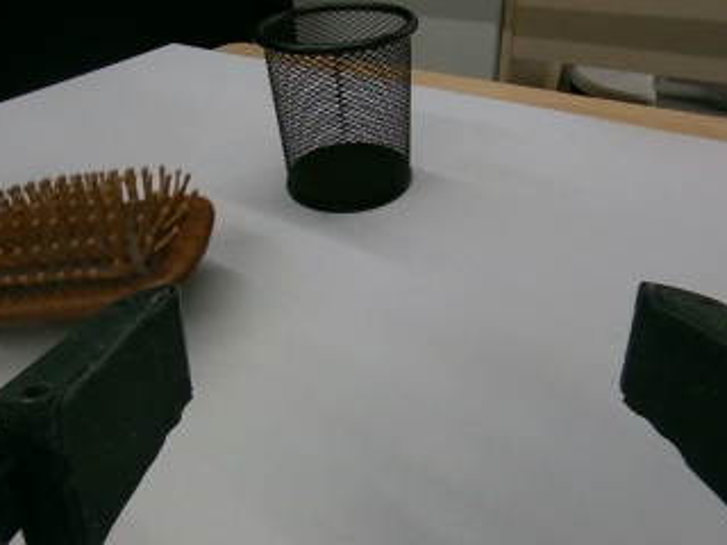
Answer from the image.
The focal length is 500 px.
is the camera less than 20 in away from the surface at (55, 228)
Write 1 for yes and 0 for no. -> 1
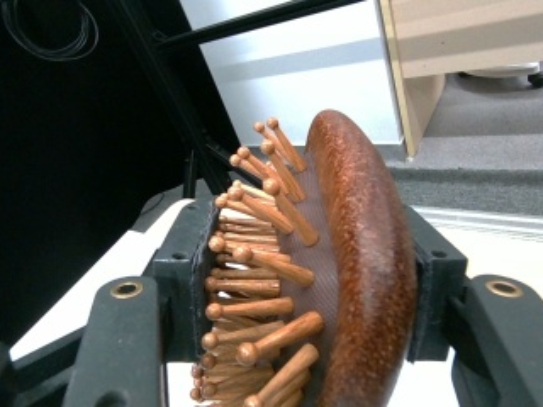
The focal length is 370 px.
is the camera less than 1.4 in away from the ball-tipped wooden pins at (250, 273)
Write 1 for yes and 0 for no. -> 0
